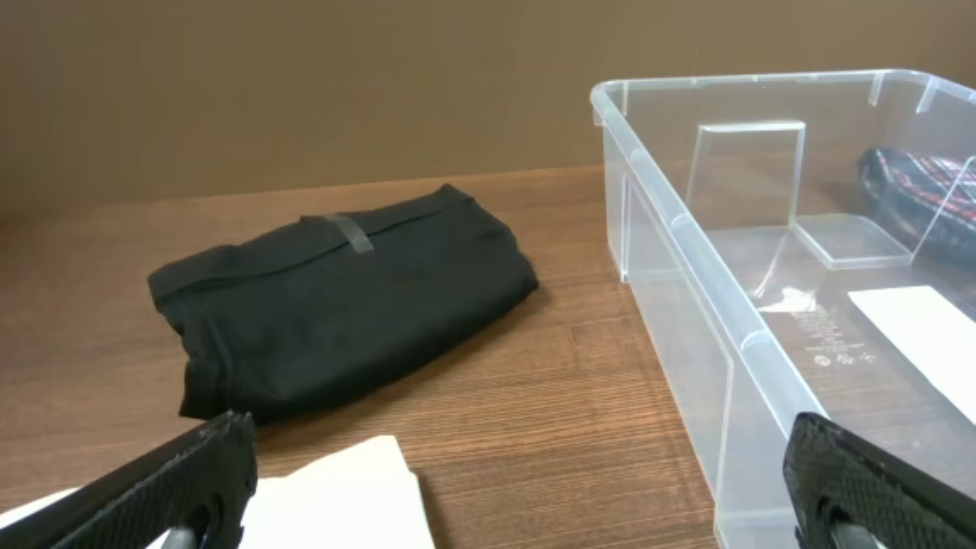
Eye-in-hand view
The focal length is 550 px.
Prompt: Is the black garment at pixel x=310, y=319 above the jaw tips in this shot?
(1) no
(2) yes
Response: 2

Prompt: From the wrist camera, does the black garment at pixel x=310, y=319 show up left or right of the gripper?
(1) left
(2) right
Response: 1

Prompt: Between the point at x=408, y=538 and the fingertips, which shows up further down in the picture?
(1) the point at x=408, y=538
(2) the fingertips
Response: 1

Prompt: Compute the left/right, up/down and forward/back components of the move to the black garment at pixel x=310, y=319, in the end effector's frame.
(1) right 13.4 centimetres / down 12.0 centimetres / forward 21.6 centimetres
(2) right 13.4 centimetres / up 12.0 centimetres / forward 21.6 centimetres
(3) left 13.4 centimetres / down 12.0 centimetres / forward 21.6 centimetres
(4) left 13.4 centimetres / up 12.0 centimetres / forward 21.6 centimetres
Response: 3

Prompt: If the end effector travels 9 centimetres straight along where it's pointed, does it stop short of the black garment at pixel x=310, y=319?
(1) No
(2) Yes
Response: 2

